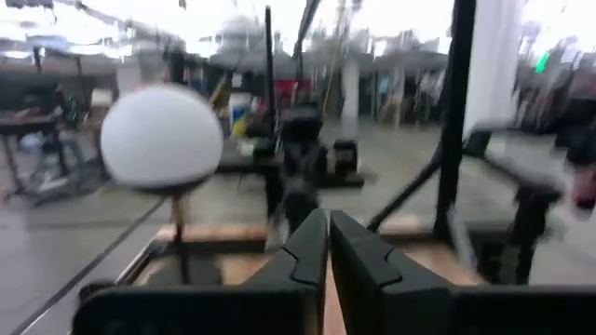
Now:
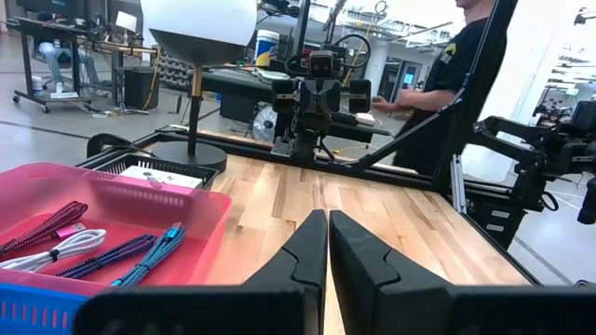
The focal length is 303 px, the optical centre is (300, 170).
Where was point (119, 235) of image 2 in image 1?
out of view
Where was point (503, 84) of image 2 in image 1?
[476, 80]
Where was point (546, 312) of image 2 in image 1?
on the gripper
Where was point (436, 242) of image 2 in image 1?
hidden
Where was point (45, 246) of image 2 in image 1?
out of view
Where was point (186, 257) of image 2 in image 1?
out of view
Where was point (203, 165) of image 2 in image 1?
hidden
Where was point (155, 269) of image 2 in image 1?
out of view
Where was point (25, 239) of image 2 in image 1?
out of view
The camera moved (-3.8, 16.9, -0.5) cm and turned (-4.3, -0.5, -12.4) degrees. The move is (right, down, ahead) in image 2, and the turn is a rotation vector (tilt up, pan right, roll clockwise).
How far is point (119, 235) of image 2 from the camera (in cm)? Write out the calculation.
In image 1: out of view, so can't triangulate
Estimated depth ≈ 43.4 cm
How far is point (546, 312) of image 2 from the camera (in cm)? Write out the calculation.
In image 1: it moves with the camera, so can't triangulate
Estimated depth ≈ 3.5 cm
